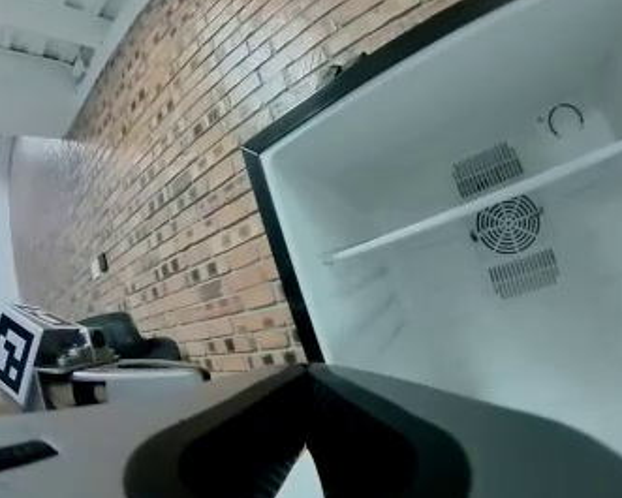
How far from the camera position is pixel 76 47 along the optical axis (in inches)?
48.17

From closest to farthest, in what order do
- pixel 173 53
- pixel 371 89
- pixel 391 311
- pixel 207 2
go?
1. pixel 371 89
2. pixel 391 311
3. pixel 207 2
4. pixel 173 53

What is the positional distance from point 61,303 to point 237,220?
88.87 inches

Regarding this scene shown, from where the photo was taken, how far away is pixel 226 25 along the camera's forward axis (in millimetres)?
678

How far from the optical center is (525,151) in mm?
285

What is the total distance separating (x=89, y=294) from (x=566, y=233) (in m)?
1.99

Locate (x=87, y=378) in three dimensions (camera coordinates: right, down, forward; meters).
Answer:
(-0.173, 0.106, 0.180)

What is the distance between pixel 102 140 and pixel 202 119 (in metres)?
0.82

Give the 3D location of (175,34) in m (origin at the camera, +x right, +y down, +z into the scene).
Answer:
(-0.493, -0.769, 0.800)

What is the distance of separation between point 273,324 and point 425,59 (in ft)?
2.16

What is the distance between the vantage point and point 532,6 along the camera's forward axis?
130mm

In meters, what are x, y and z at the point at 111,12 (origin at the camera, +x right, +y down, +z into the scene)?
(-1.179, -1.369, 1.120)

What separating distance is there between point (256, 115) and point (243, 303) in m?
0.50

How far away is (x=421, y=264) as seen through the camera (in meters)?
0.37

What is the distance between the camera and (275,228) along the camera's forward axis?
0.25 metres

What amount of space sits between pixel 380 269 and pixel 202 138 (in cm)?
68.5

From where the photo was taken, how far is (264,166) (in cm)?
25.4

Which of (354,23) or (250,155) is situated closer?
(250,155)

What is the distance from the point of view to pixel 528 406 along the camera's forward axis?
306 mm

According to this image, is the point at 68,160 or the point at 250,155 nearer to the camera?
the point at 250,155

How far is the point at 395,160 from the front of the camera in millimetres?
340

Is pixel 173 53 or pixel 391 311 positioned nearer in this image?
pixel 391 311

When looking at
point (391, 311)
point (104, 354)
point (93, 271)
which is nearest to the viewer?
point (104, 354)
